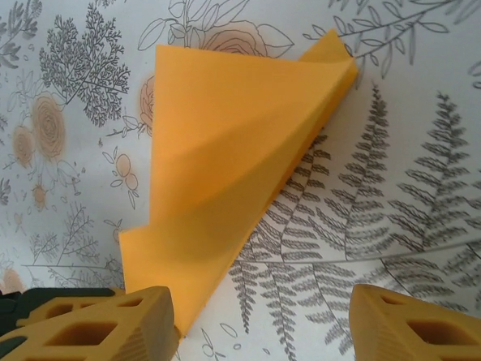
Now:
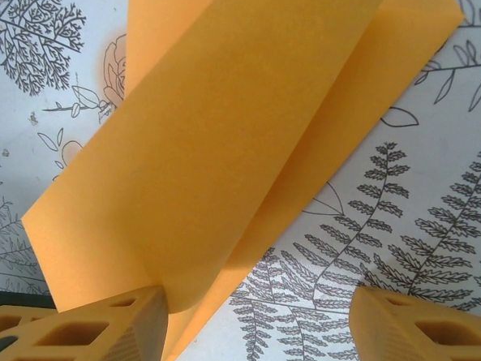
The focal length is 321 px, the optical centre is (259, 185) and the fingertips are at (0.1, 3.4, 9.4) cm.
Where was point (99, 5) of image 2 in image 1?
[137, 61]
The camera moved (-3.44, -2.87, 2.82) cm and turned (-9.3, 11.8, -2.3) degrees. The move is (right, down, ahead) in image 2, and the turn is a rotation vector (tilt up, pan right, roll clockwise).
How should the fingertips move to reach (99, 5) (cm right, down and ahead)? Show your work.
Match in image 1: (137, 61)
Lens distortion: small
Corrected for the turn = (137, 61) rotated by (9.3, -11.8, 2.3) degrees = (45, -30)
Disparity in x = 45 - 99 = -54 px
Pixels from centre = 45 - 259 = -214 px
Depth = (focal length * move right - pixels from centre * move ahead) / disparity = (321 * (-3.44) - (-214) * 2.82) / (-54) = (-1104.24 - (-603.48)) / (-54) = -500.76 / (-54) = 9.3 cm
Right of the camera = (x - centre x) * depth / focal length = (99 - 259) * 9.3 / 321 = -4.6 cm
Down from the camera = (y - centre y) * depth / focal length = (5 - 185) * 9.3 / 321 = -5.2 cm
From the fingertips = (right, down, depth) - fingertips = (-4.6, -5.2, 9.3) - (0.1, 3.4, 9.4) = (-4.7, -8.6, -0.1) cm
Between the fingers? no
